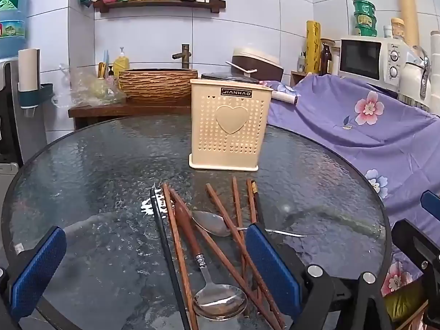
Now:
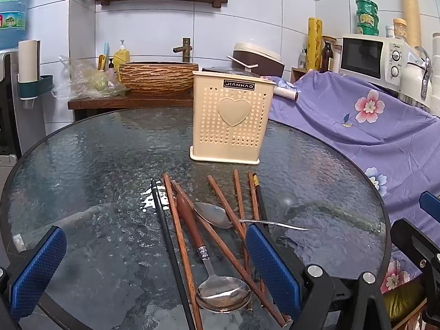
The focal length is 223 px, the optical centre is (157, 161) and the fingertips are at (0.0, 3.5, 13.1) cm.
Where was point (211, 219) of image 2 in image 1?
[209, 227]
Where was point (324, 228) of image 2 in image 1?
[323, 234]
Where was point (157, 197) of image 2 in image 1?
[156, 206]
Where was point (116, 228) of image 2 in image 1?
[115, 237]
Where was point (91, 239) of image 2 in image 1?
[90, 248]
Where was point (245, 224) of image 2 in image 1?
[243, 232]
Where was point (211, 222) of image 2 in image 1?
[209, 231]
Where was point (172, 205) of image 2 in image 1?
[170, 214]
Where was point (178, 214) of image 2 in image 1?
[176, 223]
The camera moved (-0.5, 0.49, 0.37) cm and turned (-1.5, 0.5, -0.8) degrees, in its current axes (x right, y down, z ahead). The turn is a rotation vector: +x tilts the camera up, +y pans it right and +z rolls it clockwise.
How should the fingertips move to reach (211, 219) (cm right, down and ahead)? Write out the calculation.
In image 1: (209, 227)
Lens distortion: small
Without the rotation = (209, 227) rotated by (1.5, -0.5, 0.8) degrees = (206, 221)
Shift in x = 206 − 211 = -5 px, too small to triangulate
Depth ≈ 24.4 cm
Right of the camera ≈ 6.2 cm
Down from the camera ≈ 6.6 cm
Offset = (right, down, depth) − fingertips = (6.2, 6.6, 24.4) − (0.0, 3.5, 13.1) = (6.2, 3.1, 11.3) cm
Between the fingers? no
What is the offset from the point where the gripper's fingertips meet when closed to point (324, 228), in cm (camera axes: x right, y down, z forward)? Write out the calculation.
In image 1: (323, 234)
Lens distortion: too large to triangulate
Depth ≈ 23.0 cm
Right of the camera ≈ 22.9 cm
Down from the camera ≈ 9.2 cm
Offset = (right, down, depth) − fingertips = (22.9, 9.2, 23.0) − (0.0, 3.5, 13.1) = (22.9, 5.7, 9.9) cm
Between the fingers? no
